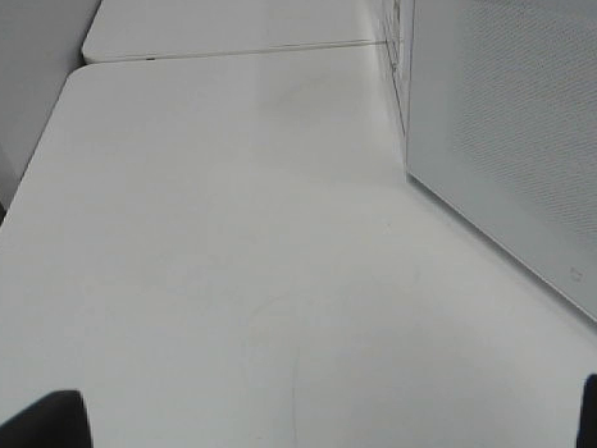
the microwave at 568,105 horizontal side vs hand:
Right.
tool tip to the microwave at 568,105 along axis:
25 centimeters.
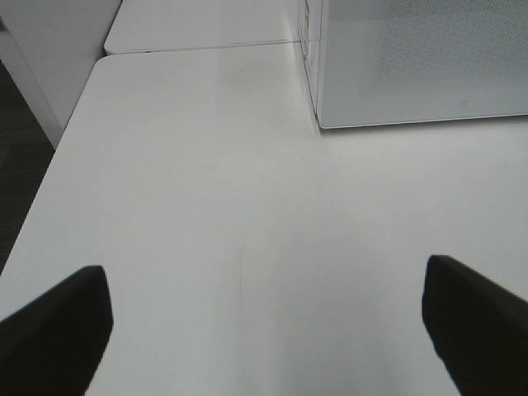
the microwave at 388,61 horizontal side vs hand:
Right.
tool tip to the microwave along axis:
36 centimeters.
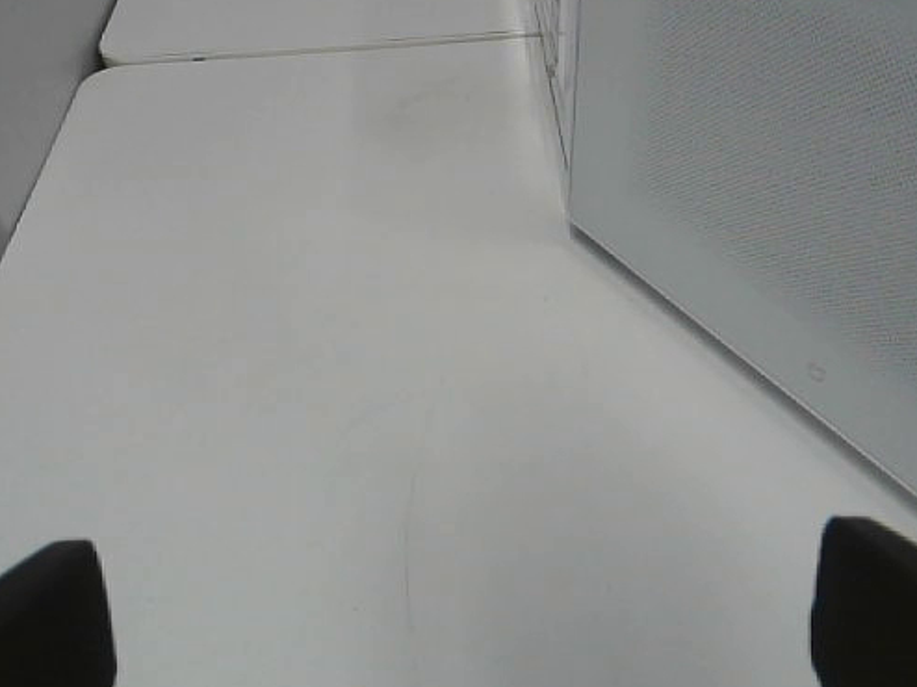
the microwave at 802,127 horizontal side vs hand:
Right.
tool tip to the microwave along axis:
25 centimeters.
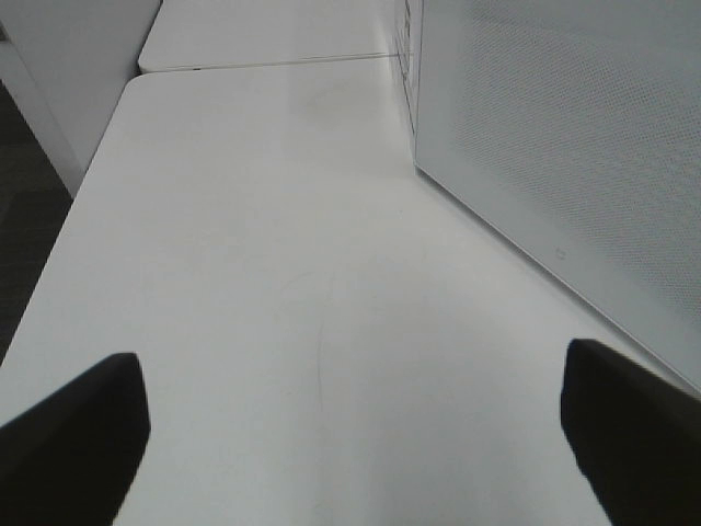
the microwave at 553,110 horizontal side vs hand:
Right.
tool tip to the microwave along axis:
25 centimeters.
